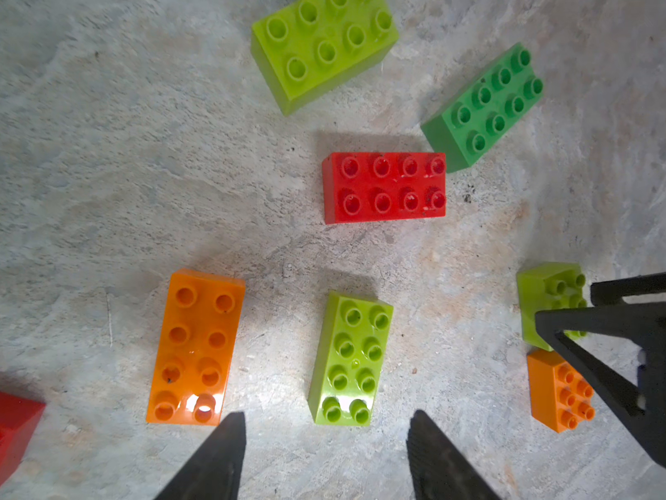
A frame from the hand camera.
will need to grip the orange brick at (206,297), how wide is it
Measure in millimetres. -> 30 millimetres
How much does the orange brick at (206,297) measure along its longest side, in millimetres? -> 62 millimetres
Depth to the lime brick at (320,40), please. Measure in millimetres. -> 123 millimetres
